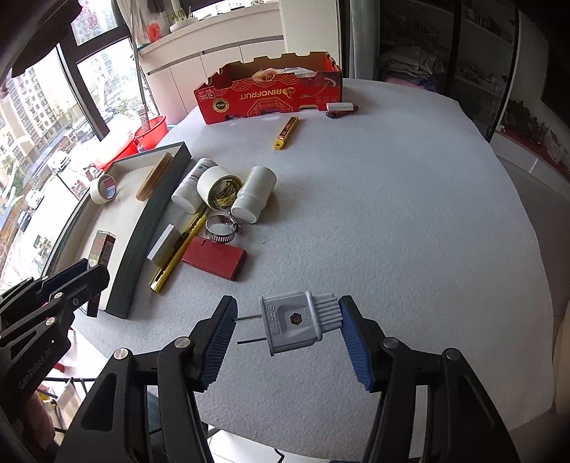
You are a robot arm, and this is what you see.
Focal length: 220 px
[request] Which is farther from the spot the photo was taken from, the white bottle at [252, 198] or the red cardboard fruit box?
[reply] Ranking the white bottle at [252, 198] and the red cardboard fruit box by depth, the farther comes out as the red cardboard fruit box.
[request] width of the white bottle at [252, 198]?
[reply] From the image, the width of the white bottle at [252, 198] is estimated at 3.1 cm.
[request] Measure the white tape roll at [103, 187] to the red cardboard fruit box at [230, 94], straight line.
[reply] As the crow flies, the white tape roll at [103, 187] to the red cardboard fruit box at [230, 94] is 30.5 cm.
